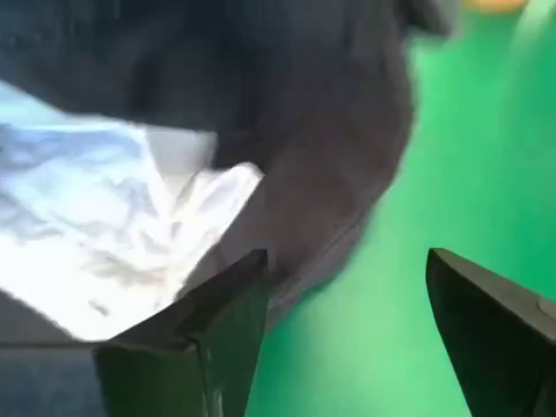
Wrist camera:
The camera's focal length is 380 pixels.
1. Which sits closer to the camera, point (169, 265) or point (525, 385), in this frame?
point (525, 385)
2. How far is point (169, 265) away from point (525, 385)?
0.190 metres
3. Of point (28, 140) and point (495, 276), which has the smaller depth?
point (495, 276)
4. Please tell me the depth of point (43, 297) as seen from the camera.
0.216 metres
